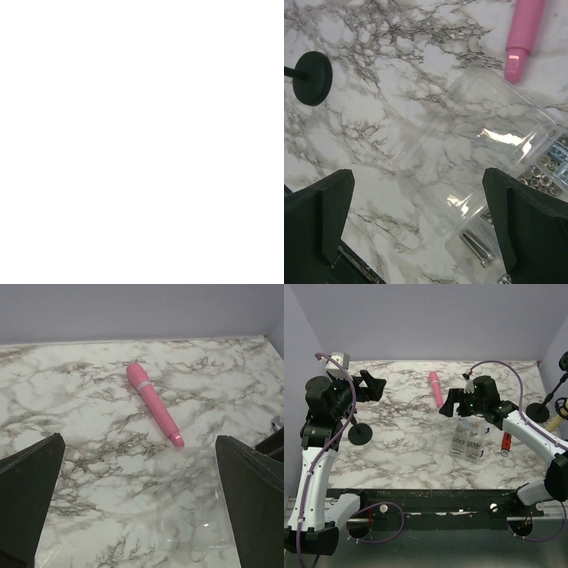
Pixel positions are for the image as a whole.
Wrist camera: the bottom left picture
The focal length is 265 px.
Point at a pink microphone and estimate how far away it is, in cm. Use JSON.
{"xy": [155, 404], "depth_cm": 60.8}
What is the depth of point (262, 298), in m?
0.809
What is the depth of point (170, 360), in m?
0.752
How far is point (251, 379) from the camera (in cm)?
81.1
